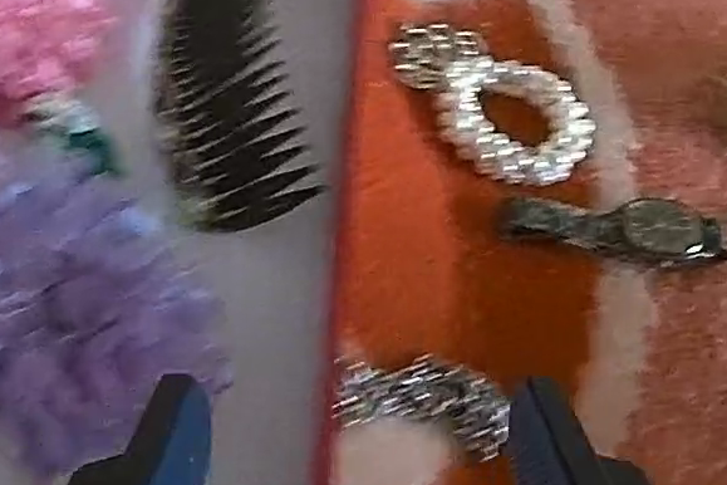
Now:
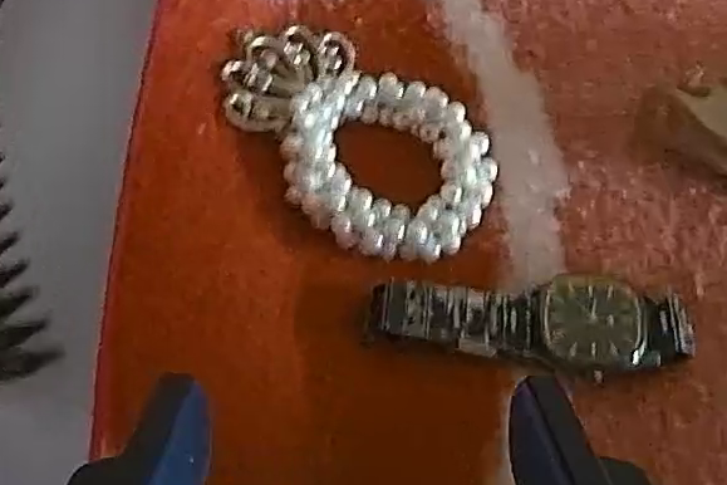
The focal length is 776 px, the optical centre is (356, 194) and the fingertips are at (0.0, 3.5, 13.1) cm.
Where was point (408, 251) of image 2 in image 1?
[528, 177]
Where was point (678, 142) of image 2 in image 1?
[720, 117]
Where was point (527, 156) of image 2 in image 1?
[610, 122]
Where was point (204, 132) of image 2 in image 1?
[379, 87]
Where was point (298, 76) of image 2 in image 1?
[444, 56]
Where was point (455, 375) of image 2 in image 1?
[565, 260]
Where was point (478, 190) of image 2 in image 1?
[579, 138]
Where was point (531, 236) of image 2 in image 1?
[615, 175]
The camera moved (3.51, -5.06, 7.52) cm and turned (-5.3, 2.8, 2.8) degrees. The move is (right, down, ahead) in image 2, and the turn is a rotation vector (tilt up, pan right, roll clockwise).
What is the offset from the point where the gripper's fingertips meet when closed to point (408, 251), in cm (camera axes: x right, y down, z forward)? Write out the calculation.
Same point in image 1: (528, 177)
Lens distortion: small
With the camera's turn undone = (528, 177) rotated by (5.3, -2.8, -2.8) degrees = (487, 98)
Shift in y = 98 - 251 = -153 px
Pixels from centre = 98 - 194 = -96 px
Depth = (focal length * move down - pixels from centre * move ahead) / shift = (776 * (-5.06) - (-96) * 7.52) / (-153) = (-3926.56 - (-721.92)) / (-153) = -3204.64 / (-153) = 20.9 cm
Right of the camera = (x - centre x) * depth / focal length = (408 - 356) * 20.9 / 776 = 1.4 cm
Down from the camera = (y - centre y) * depth / focal length = (251 - 194) * 20.9 / 776 = 1.5 cm
From the fingertips = (right, down, depth) - fingertips = (1.4, 1.5, 20.9) - (0.0, 3.5, 13.1) = (1.4, -2.0, 7.8) cm
Is that point where the fingertips would close? no
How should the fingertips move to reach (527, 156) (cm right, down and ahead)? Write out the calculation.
Same point in image 1: (610, 122)
Lens distortion: small
With the camera's turn undone = (610, 122) rotated by (5.3, -2.8, -2.8) degrees = (566, 39)
Shift in y = 39 - 156 = -117 px
Pixels from centre = 39 - 194 = -155 px
Depth = (focal length * move down - pixels from centre * move ahead) / shift = (776 * (-5.06) - (-155) * 7.52) / (-117) = (-3926.56 - (-1165.6)) / (-117) = -2760.96 / (-117) = 23.6 cm
Right of the camera = (x - centre x) * depth / focal length = (527 - 356) * 23.6 / 776 = 5.2 cm
Down from the camera = (y - centre y) * depth / focal length = (156 - 194) * 23.6 / 776 = -1.2 cm
From the fingertips = (right, down, depth) - fingertips = (5.2, -1.2, 23.6) - (0.0, 3.5, 13.1) = (5.2, -4.7, 10.5) cm
Is that point where the fingertips would close? no
